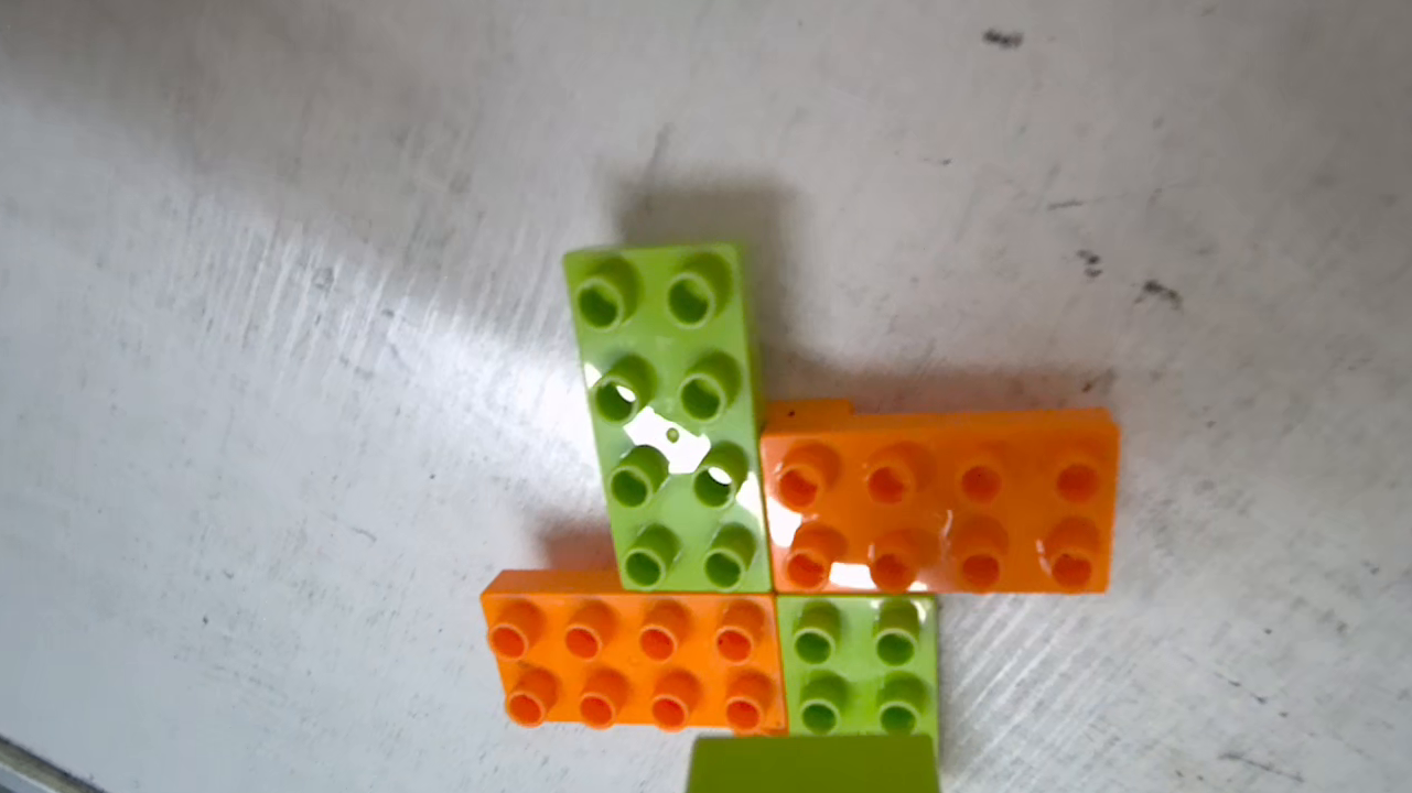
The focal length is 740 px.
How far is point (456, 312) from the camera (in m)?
0.16
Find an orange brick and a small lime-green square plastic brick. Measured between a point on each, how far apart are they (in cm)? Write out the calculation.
Orange brick: pixel (954, 504), depth: about 13.9 cm
Small lime-green square plastic brick: pixel (858, 642), depth: about 15.2 cm
Difference in the image plane: about 3.2 cm
Depth difference = 15.2 - 13.9 = 1.3 cm
Straight-line distance = sqrt(difference in the image plane^2 + depth difference^2) = sqrt(3.2^2 + 1.3^2) = 3.5 cm
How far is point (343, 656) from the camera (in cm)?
19.1
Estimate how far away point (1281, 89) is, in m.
0.13
